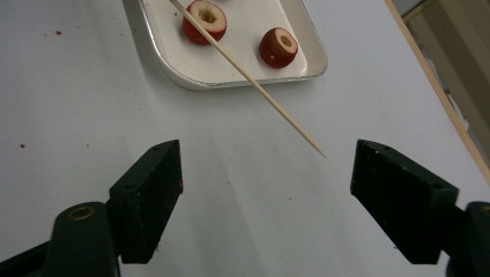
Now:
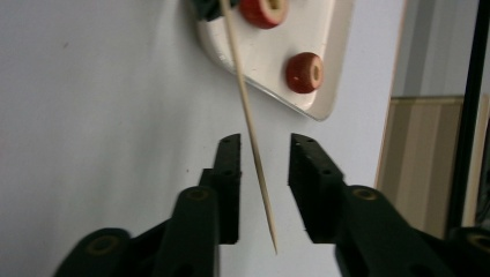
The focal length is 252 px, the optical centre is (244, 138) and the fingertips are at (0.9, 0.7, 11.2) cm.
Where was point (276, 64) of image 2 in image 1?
[251, 56]
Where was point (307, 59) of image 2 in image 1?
[271, 35]
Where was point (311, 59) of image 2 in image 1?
[274, 34]
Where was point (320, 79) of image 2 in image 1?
[293, 42]
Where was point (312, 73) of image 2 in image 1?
[282, 43]
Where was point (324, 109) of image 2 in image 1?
[320, 62]
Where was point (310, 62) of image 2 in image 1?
[274, 37]
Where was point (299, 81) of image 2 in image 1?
[276, 57]
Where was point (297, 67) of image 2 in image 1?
[267, 47]
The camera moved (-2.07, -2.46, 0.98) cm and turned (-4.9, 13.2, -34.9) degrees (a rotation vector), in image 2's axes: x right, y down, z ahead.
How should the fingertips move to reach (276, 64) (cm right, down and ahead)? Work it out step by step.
In image 1: (251, 56)
Lens distortion: small
Without the rotation = (251, 56) rotated by (4.9, -13.2, 34.9) degrees = (249, 35)
Shift in y = 35 - 64 = -29 px
Pixels from centre = 35 - 138 = -103 px
Depth = (focal length · move down - pixels from centre · move ahead) / shift = (252 · (-2.46) - (-103) · 0.98) / (-29) = (-619.92 - (-100.94)) / (-29) = -518.98 / (-29) = 17.9 cm
Right of the camera = (x - centre x) · depth / focal length = (276 - 244) · 17.9 / 252 = 2.3 cm
Down from the camera = (y - centre y) · depth / focal length = (64 - 138) · 17.9 / 252 = -5.3 cm
From the fingertips = (right, down, depth) - fingertips = (2.3, -5.3, 17.9) - (0.9, 0.7, 11.2) = (1.4, -6.0, 6.7) cm
Would closing now pinch that exact spot? no
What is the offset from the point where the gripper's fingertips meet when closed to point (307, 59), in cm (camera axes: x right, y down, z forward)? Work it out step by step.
In image 1: (271, 35)
Lens distortion: small
Without the rotation = (271, 35) rotated by (4.9, -13.2, 34.9) degrees = (277, 31)
Shift in x = 277 - 307 = -30 px
Pixels from centre = 277 - 244 = 33 px
Depth = (focal length · move right - pixels from centre · move ahead) / shift = (252 · (-2.07) - 33 · 0.98) / (-30) = (-521.64 - 32.34) / (-30) = -553.98 / (-30) = 18.5 cm
Right of the camera = (x - centre x) · depth / focal length = (307 - 244) · 18.5 / 252 = 4.6 cm
Down from the camera = (y - centre y) · depth / focal length = (59 - 138) · 18.5 / 252 = -5.8 cm
From the fingertips = (right, down, depth) - fingertips = (4.6, -5.8, 18.5) - (0.9, 0.7, 11.2) = (3.7, -6.5, 7.3) cm
Would closing now pinch that exact spot? no
